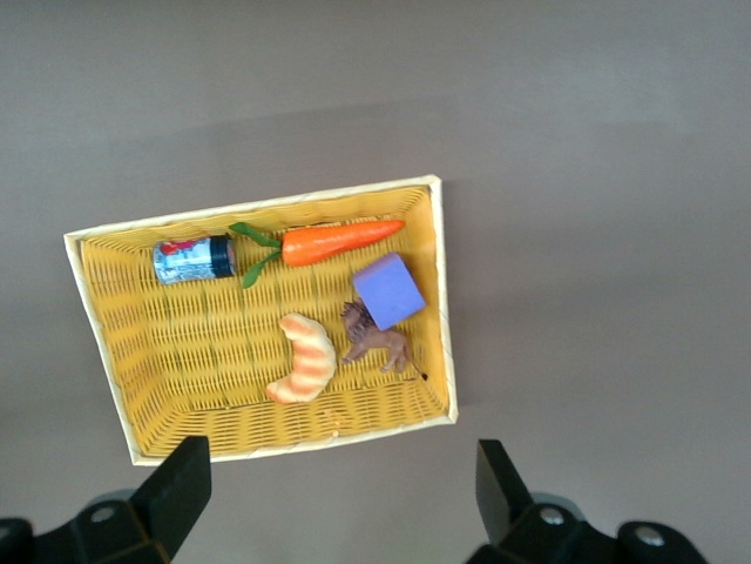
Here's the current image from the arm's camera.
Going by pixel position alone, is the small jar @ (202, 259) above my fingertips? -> yes
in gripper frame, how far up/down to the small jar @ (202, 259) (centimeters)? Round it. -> up 5 centimeters
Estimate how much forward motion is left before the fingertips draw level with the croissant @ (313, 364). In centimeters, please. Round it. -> 37 centimeters
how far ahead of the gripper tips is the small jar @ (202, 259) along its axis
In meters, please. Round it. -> 0.33 meters
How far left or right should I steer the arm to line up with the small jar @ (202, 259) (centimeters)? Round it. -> left 17 centimeters
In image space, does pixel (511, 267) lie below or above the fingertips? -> above
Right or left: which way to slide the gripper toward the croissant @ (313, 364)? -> left
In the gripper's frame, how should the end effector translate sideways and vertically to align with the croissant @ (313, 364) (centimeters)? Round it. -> left 6 centimeters, then down 8 centimeters
